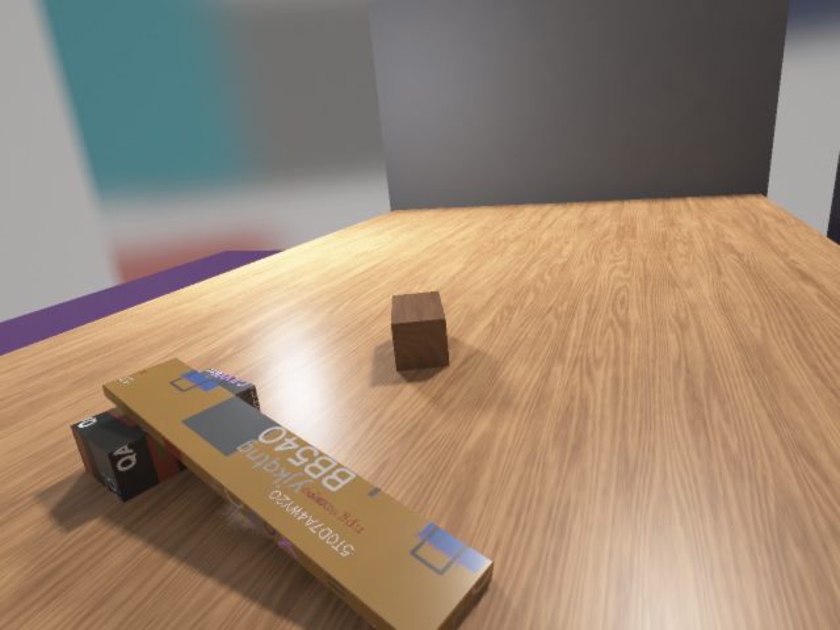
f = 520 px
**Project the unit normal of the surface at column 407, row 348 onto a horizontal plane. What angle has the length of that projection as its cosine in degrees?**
0 degrees

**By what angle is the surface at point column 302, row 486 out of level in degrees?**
9 degrees

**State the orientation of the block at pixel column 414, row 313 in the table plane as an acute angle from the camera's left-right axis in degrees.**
88 degrees

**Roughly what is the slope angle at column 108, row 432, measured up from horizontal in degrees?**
0 degrees

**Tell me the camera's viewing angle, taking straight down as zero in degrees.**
72 degrees

